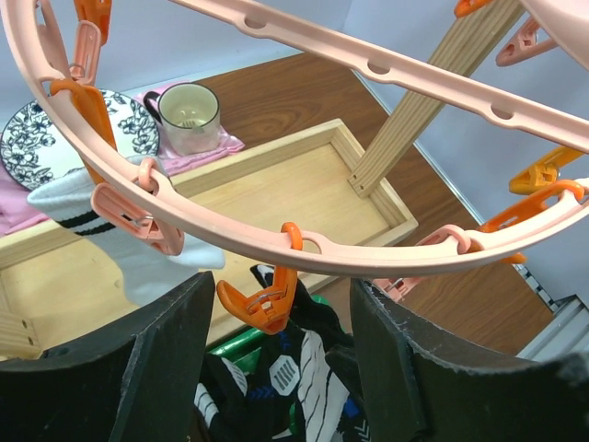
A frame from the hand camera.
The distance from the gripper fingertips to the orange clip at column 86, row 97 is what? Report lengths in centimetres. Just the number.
10.0
